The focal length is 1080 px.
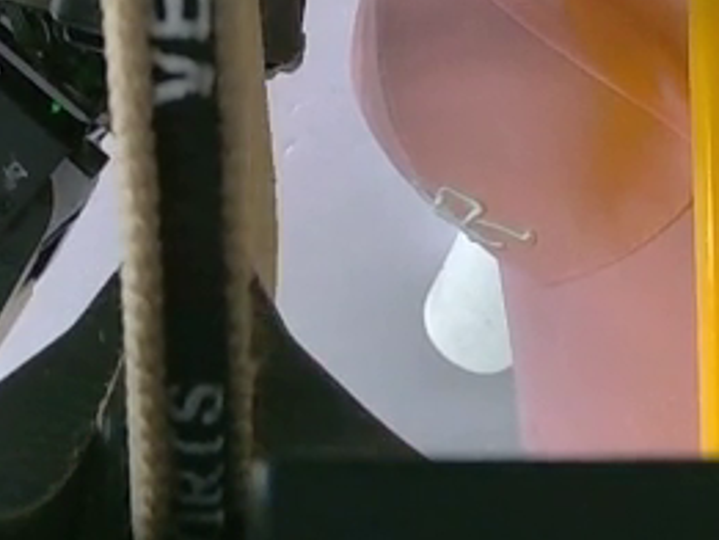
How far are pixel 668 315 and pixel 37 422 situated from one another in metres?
0.339

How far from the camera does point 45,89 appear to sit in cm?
34.8

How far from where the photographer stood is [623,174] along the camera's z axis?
0.384m

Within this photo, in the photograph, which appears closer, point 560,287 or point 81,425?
point 81,425

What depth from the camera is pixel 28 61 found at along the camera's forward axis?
13.64 inches

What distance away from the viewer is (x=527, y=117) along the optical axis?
0.379 m

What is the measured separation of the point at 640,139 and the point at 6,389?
1.041 feet

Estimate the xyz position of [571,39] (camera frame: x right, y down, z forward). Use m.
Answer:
(0.070, -0.077, 0.363)

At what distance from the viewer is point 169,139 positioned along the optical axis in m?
0.067

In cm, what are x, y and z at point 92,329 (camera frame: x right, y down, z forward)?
(-2.7, 0.6, 10.8)

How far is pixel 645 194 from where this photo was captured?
15.27 inches

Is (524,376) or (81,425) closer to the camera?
(81,425)

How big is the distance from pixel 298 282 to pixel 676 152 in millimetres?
391

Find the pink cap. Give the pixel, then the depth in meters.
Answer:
(516, 133), 0.382 meters

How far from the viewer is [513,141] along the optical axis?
384mm

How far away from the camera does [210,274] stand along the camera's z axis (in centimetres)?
7.1

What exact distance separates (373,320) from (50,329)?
22.9 cm

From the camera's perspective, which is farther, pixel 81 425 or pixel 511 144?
pixel 511 144
